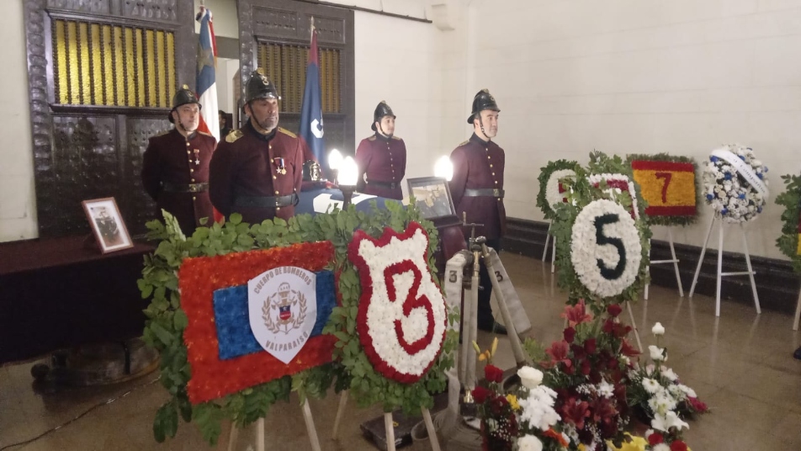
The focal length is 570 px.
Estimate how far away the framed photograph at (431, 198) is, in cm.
322.3
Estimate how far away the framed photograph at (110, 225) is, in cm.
297.9
